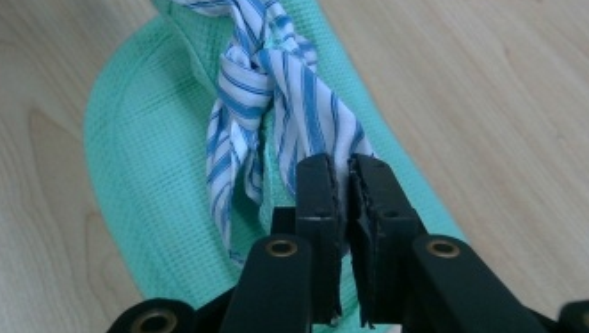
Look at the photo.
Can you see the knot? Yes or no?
yes

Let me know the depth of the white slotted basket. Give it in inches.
no white slotted basket in this image

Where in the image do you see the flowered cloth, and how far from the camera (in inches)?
can't see any flowered cloth

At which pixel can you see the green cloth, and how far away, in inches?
(145, 162), 6.4 inches

